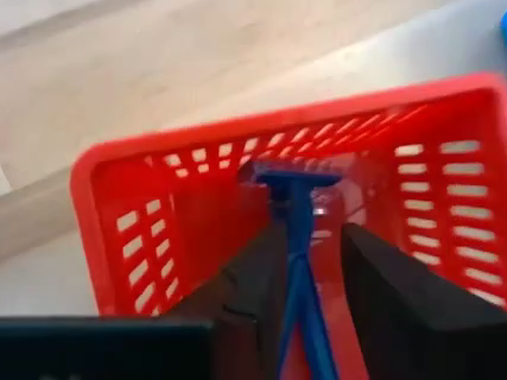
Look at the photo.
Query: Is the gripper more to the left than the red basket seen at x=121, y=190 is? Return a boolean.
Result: false
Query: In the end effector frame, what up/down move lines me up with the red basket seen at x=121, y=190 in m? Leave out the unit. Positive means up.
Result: 0.015
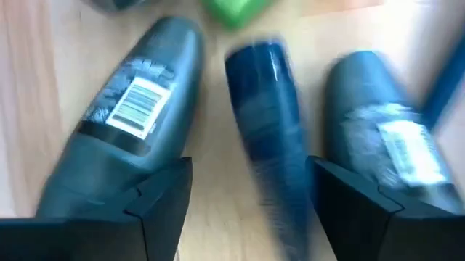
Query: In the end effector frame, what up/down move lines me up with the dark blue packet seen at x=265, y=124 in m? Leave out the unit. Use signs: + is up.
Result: 0.026
